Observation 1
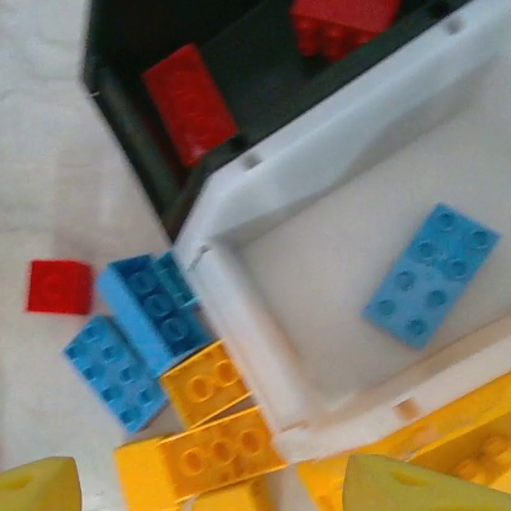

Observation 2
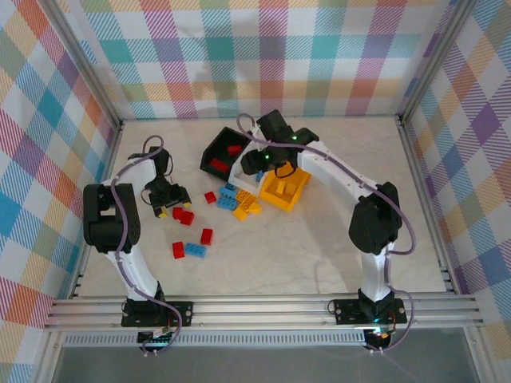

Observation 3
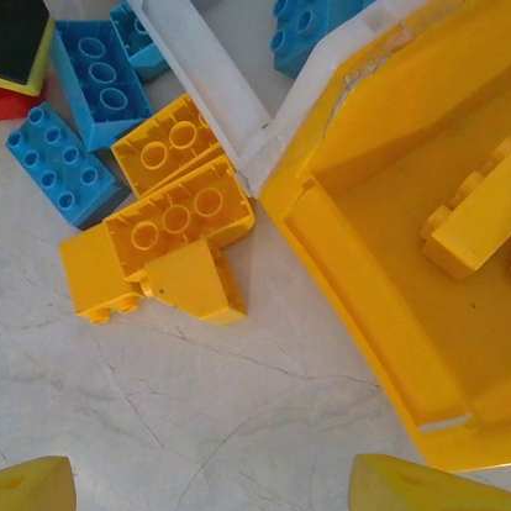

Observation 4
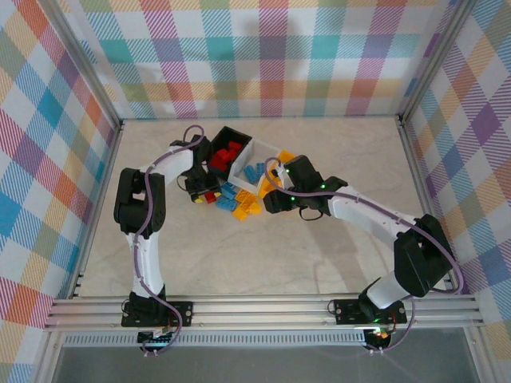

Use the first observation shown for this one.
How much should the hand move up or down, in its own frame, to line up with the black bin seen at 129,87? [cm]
Approximately 5.9 cm up.
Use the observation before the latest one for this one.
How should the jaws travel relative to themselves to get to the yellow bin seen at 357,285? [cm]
5.2 cm right, 0.2 cm up and 8.6 cm forward, gripper frame.
